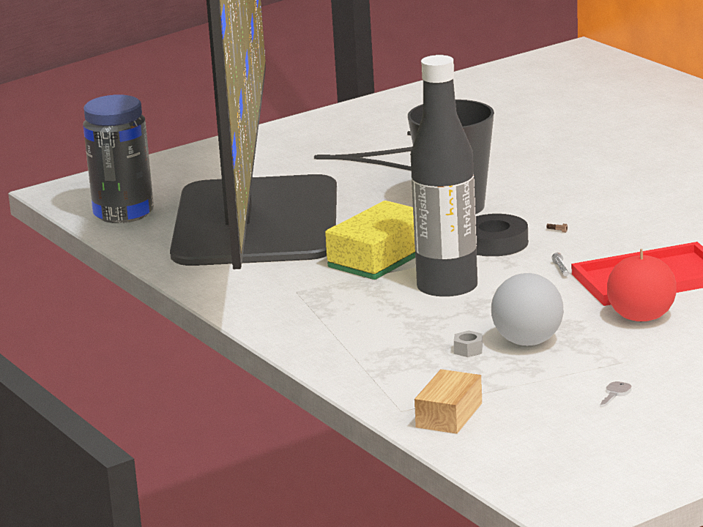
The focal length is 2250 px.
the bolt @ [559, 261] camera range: 2.23m
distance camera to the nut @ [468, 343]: 2.06m
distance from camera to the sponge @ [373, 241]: 2.22m
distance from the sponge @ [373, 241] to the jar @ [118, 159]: 0.32m
